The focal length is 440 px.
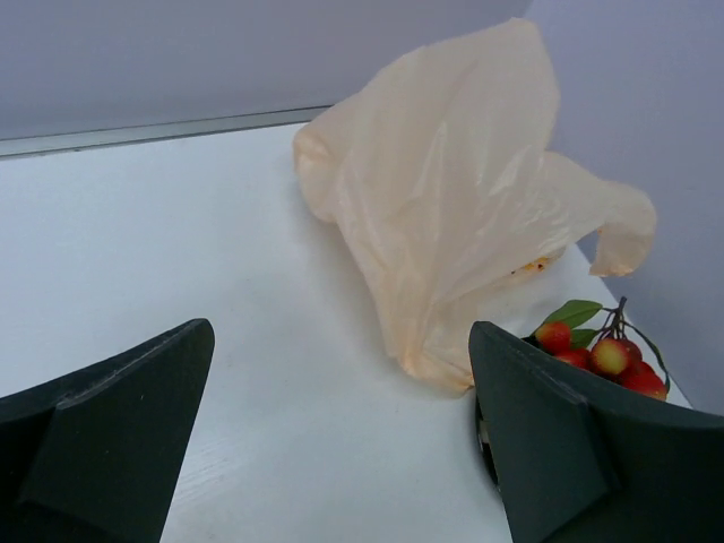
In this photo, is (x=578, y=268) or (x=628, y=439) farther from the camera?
(x=578, y=268)

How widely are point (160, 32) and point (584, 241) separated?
63.2cm

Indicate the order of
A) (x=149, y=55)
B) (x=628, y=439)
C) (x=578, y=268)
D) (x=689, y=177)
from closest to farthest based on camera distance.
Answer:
1. (x=628, y=439)
2. (x=149, y=55)
3. (x=689, y=177)
4. (x=578, y=268)

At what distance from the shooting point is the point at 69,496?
0.080 meters

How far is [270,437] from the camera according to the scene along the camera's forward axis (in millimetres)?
421

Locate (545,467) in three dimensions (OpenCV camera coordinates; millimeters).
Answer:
(39, 39, 91)

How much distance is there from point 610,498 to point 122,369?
10.0 centimetres

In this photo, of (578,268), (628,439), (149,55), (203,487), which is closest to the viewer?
(628,439)

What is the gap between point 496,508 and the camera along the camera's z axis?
450 millimetres

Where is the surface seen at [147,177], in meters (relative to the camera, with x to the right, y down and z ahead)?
(-0.251, -0.122, 0.526)

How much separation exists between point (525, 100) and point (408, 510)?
403mm

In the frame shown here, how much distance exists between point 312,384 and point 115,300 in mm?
216

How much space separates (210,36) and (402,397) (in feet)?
1.454

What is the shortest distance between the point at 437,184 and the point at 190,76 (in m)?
0.320

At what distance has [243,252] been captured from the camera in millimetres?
514

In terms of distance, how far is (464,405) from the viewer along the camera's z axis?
0.497 m

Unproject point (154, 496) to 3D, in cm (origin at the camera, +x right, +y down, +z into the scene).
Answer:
(-5.2, 5.6, 11.2)

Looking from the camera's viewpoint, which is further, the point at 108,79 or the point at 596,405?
the point at 108,79

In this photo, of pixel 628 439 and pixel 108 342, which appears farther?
pixel 108 342

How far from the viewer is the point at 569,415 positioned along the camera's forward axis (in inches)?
3.16

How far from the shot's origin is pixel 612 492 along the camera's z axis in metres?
0.070

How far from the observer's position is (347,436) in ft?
1.455

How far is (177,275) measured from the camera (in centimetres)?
47.5
